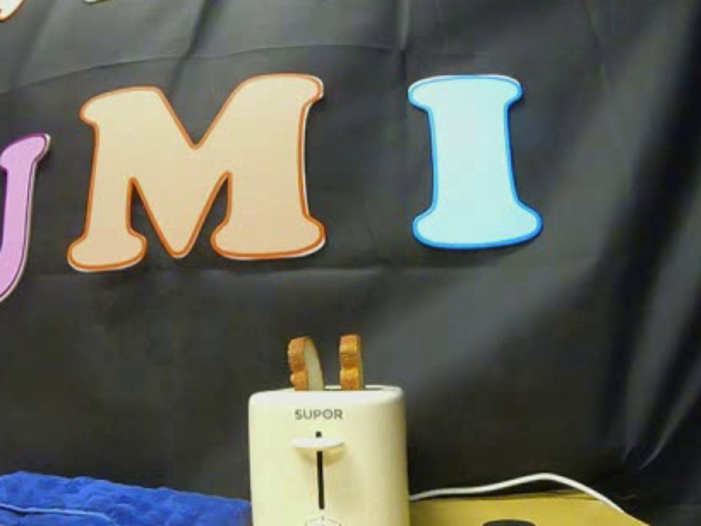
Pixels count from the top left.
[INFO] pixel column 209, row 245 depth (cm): 83.8
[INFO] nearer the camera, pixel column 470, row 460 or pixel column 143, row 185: pixel column 470, row 460
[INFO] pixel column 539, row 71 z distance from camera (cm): 88.1
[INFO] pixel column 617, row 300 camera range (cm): 74.0
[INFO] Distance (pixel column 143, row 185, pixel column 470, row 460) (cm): 70.5
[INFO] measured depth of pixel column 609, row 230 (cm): 76.3
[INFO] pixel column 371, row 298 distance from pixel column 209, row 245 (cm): 26.8
